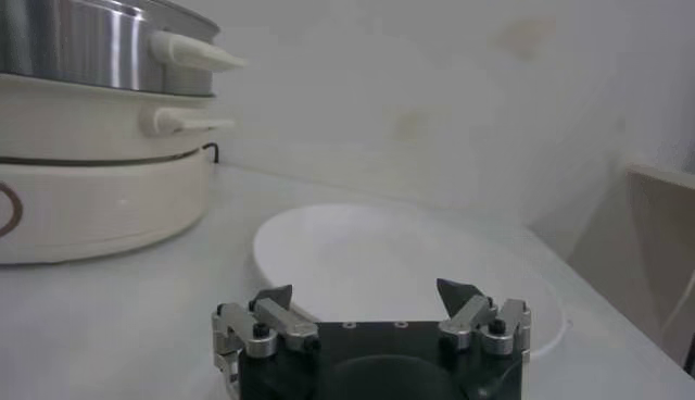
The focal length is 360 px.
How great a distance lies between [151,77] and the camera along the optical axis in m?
0.292

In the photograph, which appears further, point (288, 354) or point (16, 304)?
point (16, 304)

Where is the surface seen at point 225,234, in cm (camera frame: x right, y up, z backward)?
(-14.6, -3.5, -41.6)

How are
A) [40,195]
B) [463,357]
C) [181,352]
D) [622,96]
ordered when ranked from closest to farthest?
1. [463,357]
2. [181,352]
3. [40,195]
4. [622,96]

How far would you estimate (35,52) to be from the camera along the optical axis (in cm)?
24.1

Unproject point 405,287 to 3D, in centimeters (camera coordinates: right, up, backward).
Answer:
(5.5, -8.4, -36.6)

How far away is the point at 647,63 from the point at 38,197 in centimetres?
83.0

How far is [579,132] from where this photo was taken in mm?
632

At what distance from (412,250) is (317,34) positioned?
0.417 meters

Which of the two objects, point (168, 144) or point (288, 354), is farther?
point (168, 144)

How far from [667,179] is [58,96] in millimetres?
774

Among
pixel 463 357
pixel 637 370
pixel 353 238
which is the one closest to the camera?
pixel 463 357

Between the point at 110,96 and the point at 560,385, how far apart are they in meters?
0.406

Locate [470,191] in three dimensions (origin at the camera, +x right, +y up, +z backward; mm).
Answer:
(224, 23, -677)

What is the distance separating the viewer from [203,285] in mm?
313

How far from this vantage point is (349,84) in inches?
25.25

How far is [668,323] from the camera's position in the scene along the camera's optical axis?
678mm

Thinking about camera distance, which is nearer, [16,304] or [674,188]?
[16,304]

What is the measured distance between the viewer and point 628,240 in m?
0.679

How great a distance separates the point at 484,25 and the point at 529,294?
17.87 inches

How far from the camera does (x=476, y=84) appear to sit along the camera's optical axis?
0.623 m

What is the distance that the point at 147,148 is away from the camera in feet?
1.009

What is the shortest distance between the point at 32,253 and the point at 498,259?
1.518 ft
